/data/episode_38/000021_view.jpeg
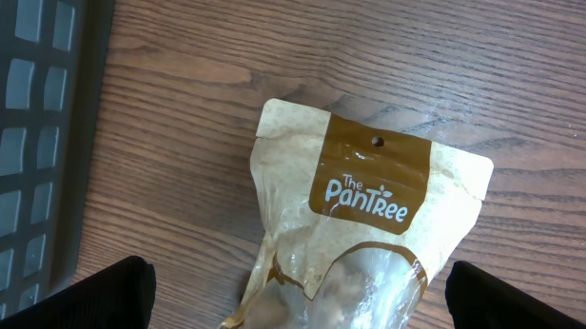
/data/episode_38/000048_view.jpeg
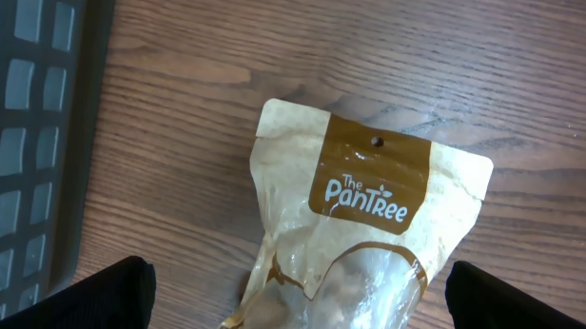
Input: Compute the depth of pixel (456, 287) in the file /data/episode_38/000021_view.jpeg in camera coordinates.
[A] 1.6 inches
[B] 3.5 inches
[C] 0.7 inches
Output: [B] 3.5 inches
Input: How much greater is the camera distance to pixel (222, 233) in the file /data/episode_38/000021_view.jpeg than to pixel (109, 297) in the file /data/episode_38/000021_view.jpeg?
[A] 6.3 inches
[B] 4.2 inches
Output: [A] 6.3 inches
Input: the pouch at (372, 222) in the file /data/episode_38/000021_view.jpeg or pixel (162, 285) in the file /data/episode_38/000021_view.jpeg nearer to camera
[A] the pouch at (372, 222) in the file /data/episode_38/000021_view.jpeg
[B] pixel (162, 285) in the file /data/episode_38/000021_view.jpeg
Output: [A] the pouch at (372, 222) in the file /data/episode_38/000021_view.jpeg
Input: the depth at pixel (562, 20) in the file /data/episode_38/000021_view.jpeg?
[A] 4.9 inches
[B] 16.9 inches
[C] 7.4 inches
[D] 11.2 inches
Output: [C] 7.4 inches
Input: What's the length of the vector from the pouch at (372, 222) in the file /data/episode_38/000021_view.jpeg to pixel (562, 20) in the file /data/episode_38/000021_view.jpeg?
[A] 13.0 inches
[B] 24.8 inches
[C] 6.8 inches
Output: [C] 6.8 inches
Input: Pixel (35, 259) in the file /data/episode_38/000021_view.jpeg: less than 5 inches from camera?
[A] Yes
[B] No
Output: [B] No
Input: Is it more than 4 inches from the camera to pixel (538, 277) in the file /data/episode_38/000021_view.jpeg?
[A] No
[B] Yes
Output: [B] Yes
